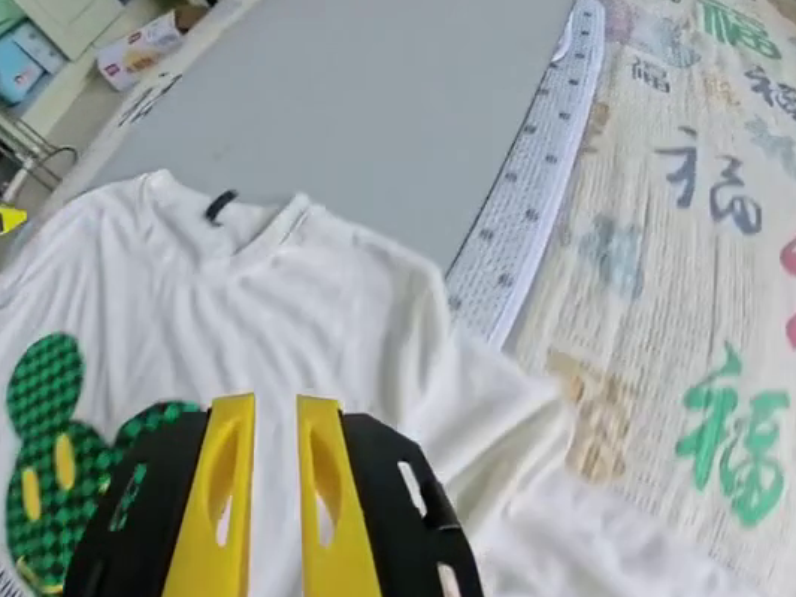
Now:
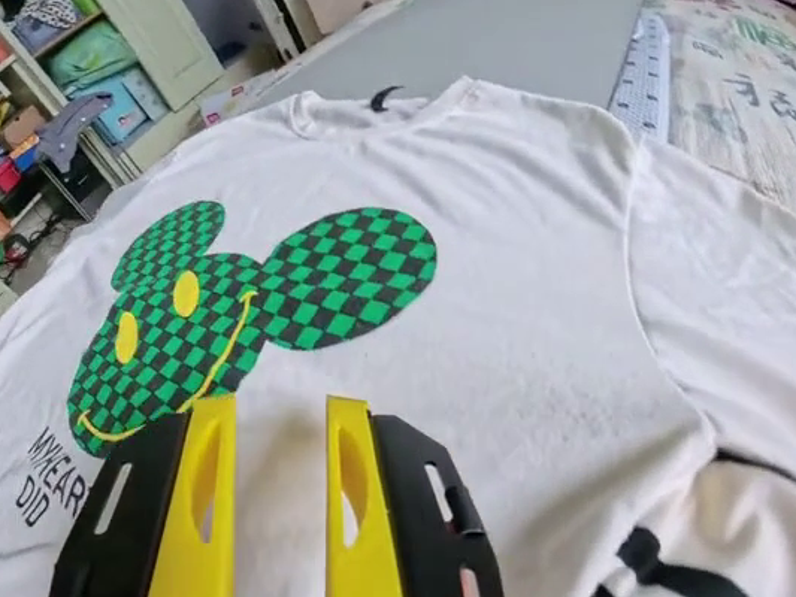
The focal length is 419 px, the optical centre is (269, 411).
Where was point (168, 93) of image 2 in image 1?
[63, 43]
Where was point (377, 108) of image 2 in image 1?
[213, 220]
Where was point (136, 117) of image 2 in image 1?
[33, 73]
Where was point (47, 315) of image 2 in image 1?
out of view
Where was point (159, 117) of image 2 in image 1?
[56, 69]
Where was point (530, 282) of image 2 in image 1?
[291, 538]
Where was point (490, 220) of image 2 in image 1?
[275, 454]
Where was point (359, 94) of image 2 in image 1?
[198, 183]
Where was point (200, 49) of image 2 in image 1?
out of view
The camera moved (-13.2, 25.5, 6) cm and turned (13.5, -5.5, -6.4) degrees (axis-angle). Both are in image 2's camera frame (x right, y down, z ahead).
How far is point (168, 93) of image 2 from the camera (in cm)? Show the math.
Same point in image 1: (63, 43)
Lens distortion: too large to triangulate
Estimated depth ~ 216.1 cm
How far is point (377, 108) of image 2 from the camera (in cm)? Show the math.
Same point in image 1: (213, 220)
Lens distortion: too large to triangulate
Estimated depth ~ 40.7 cm
